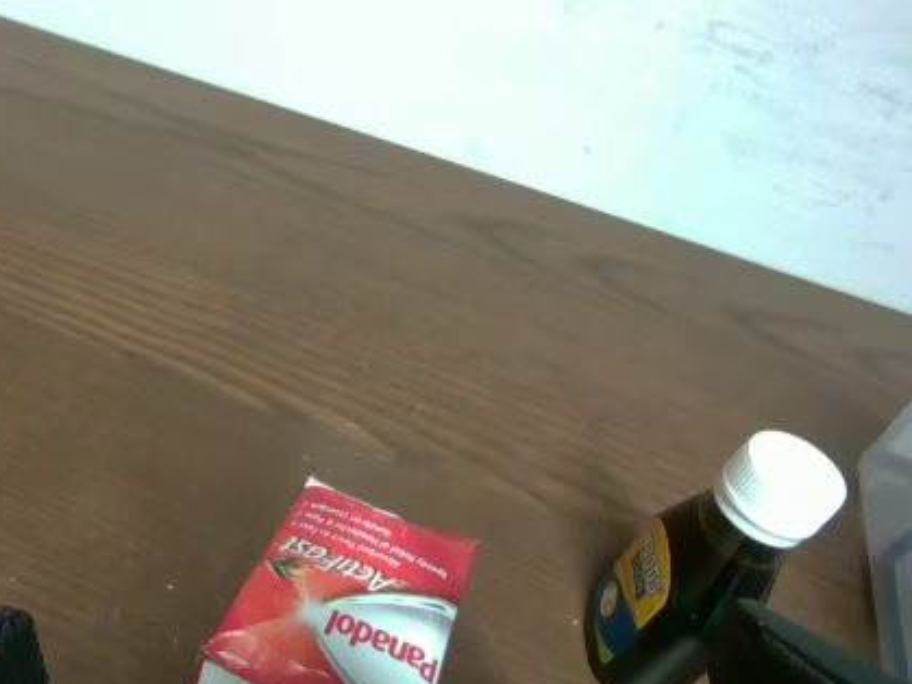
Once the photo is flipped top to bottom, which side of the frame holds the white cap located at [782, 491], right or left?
Right
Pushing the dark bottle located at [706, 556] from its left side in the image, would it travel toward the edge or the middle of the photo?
The edge
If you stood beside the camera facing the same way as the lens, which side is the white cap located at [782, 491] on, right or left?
Right
